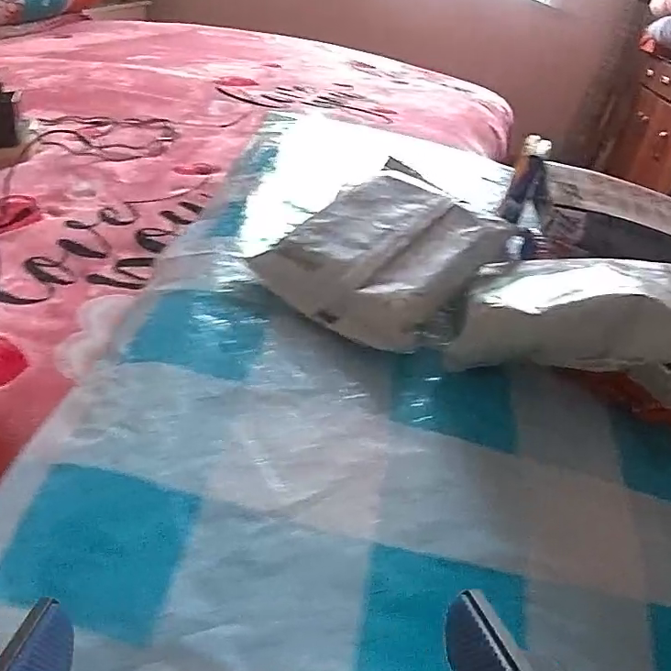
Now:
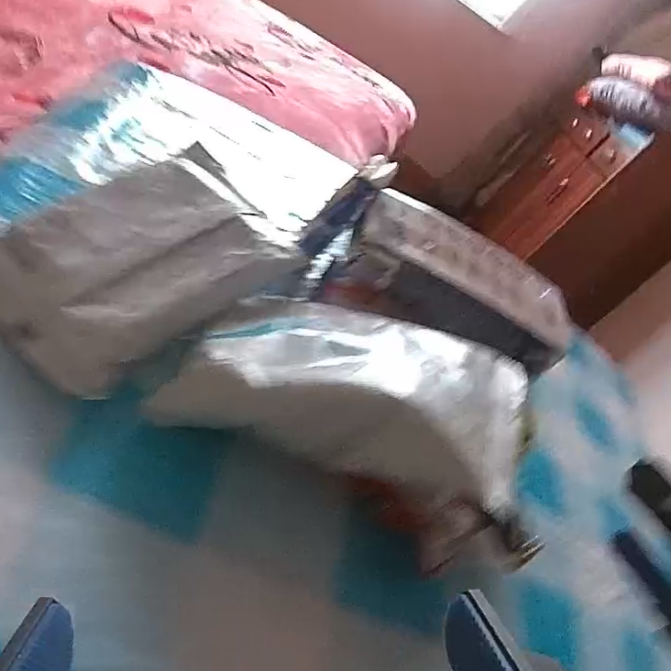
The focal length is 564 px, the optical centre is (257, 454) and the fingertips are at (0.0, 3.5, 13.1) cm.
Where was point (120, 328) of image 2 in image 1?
[407, 298]
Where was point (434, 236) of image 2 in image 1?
[602, 190]
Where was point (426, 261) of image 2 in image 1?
[603, 210]
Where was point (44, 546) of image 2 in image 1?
[403, 469]
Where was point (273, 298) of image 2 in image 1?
[499, 264]
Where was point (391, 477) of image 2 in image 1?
[643, 372]
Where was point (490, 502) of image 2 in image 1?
out of view
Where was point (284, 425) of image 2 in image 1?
[556, 343]
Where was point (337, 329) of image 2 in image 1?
[565, 269]
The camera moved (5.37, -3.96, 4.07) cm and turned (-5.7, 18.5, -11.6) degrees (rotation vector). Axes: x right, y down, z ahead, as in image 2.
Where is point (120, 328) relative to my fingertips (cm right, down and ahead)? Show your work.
Same point in image 1: (407, 298)
Lens distortion: too large to triangulate
Depth ≈ 19.8 cm
Right of the camera ≈ -5.0 cm
Down from the camera ≈ -4.6 cm
Offset = (right, down, depth) − fingertips = (-5.0, -4.6, 19.8) − (0.0, 3.5, 13.1) = (-5.0, -8.1, 6.7) cm
Between the fingers? no
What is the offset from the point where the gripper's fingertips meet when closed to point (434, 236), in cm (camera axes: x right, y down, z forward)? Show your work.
Same point in image 1: (602, 190)
Lens distortion: too large to triangulate
Depth ≈ 26.7 cm
Right of the camera ≈ 9.2 cm
Down from the camera ≈ -11.3 cm
Offset = (right, down, depth) − fingertips = (9.2, -11.3, 26.7) − (0.0, 3.5, 13.1) = (9.2, -14.8, 13.6) cm
Between the fingers? no
